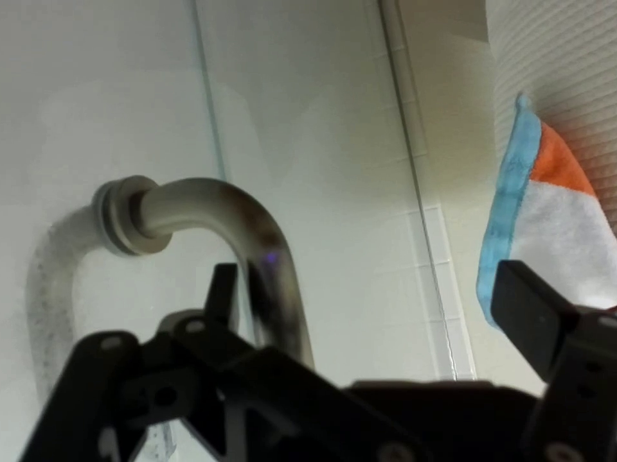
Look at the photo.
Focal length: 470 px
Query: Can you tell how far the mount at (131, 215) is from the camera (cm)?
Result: 18.0 cm
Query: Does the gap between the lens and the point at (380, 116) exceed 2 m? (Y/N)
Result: N
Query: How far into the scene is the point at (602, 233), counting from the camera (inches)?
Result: 14.7 in
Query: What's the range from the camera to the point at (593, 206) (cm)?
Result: 37.8 cm
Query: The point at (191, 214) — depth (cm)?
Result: 17.1 cm
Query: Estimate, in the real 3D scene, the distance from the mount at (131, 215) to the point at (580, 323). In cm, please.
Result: 15.2 cm
